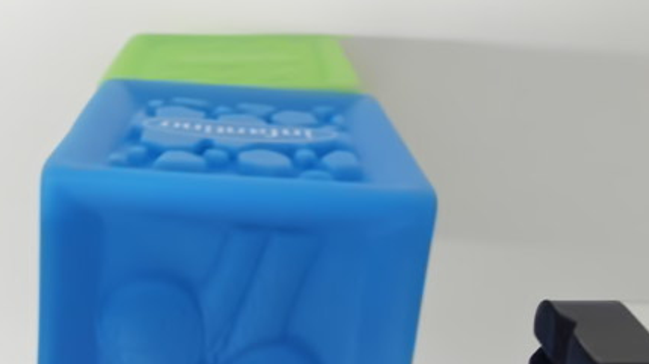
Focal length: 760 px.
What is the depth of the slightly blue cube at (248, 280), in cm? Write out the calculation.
Physical size ≈ 5.2 cm
Endpoints: (41, 277), (422, 284)
Size in the image = √((422 - 41)² + (284 - 277)²) = 381 px
Distance = focal length × physical size / size in the image = 760 × 5.2 / 381 = 10.4 cm
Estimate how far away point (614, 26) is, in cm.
19.6
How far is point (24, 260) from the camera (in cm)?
21.6
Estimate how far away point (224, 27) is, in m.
0.196
